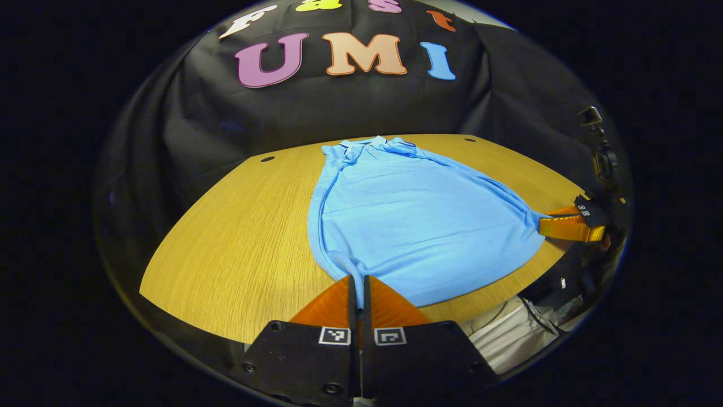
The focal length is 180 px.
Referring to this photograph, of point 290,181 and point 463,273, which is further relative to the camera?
point 290,181

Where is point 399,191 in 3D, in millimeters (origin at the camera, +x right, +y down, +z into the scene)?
(62, -31, 285)

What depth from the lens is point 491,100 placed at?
1.944ft

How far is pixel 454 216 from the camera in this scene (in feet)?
0.716

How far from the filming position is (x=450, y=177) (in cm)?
31.6

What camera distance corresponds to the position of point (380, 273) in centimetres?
15.7

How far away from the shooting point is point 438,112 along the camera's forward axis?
692mm

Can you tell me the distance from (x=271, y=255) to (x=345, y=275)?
9.5cm

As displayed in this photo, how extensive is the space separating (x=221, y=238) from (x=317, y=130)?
24.23 inches

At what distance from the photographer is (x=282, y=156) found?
56.9cm

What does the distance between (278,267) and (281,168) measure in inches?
14.85

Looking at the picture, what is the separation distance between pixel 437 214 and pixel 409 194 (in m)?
0.064

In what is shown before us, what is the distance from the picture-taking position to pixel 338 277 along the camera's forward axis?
0.152m

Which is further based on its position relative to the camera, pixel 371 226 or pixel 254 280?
pixel 371 226

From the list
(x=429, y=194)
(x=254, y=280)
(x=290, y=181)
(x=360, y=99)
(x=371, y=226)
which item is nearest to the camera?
(x=254, y=280)

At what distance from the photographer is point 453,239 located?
0.183 metres

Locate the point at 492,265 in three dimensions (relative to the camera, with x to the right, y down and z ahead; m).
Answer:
(0.137, 0.067, 0.143)

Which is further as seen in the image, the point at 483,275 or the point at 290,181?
the point at 290,181

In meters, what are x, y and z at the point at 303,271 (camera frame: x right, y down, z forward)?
(-0.059, 0.072, 0.168)

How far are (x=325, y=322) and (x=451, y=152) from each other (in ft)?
1.811

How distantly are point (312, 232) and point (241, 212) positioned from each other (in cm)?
17.1

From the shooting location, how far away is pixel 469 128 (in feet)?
2.461

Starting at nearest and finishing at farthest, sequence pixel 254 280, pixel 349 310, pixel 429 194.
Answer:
pixel 349 310
pixel 254 280
pixel 429 194
